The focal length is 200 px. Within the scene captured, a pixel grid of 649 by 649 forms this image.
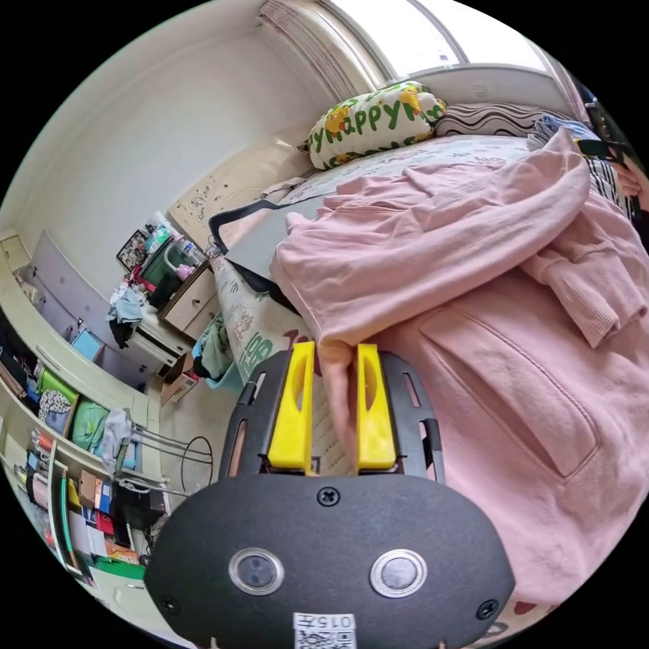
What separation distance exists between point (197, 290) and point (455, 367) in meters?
2.180

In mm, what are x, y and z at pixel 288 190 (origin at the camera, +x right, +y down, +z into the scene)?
(-406, -1479, 1939)

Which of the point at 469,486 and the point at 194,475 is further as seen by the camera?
the point at 194,475

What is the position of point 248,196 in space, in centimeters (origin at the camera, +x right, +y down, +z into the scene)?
(-98.1, -165.0, 220.1)

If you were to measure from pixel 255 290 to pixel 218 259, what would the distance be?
120.1cm

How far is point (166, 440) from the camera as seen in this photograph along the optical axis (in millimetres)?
1113

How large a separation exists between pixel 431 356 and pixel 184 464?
6.303ft

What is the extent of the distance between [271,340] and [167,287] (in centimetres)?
205.8

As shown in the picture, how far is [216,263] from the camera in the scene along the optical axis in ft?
4.929

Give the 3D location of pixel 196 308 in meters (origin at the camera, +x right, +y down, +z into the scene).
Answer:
(-1.306, -0.186, 1.818)

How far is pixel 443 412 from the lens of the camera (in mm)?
154

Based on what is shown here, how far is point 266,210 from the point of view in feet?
5.793

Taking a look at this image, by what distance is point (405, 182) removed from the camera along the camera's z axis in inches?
21.15

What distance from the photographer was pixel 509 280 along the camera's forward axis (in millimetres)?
167

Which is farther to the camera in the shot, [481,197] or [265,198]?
[265,198]

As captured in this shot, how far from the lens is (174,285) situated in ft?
5.761

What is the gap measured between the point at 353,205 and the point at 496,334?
1.725ft

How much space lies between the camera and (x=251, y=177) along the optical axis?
2.139 m

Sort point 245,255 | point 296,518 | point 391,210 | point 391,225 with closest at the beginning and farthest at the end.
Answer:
point 296,518 → point 391,225 → point 391,210 → point 245,255

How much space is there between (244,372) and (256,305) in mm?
219

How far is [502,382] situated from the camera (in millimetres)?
122

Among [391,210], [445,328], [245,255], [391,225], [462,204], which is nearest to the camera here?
[445,328]

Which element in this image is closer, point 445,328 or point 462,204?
point 445,328
